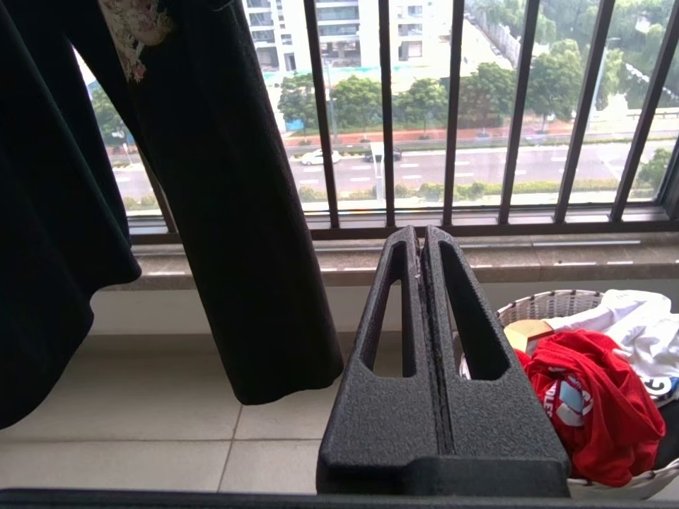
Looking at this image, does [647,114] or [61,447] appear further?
[61,447]

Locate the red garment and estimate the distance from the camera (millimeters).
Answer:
[598, 404], 530 millimeters

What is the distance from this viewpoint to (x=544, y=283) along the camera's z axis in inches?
38.48

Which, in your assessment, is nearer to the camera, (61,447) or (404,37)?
(404,37)

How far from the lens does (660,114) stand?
2.881ft

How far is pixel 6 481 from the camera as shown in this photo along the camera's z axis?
1.029 metres

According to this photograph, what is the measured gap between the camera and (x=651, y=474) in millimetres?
540

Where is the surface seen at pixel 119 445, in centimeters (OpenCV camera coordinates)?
(-48.2, 42.1, 104.7)

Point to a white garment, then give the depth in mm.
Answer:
[640, 331], 695 mm

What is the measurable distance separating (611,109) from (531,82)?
17.9 centimetres

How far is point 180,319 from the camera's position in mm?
1147

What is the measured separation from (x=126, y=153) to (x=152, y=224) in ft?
0.554

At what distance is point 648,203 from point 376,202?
630 mm

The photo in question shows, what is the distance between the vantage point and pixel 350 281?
1016 millimetres

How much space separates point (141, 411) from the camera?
1.105 m

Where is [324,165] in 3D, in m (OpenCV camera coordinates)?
(-0.031, -0.185, 0.967)

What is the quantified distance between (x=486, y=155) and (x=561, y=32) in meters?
0.261

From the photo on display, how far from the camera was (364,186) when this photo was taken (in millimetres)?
1031
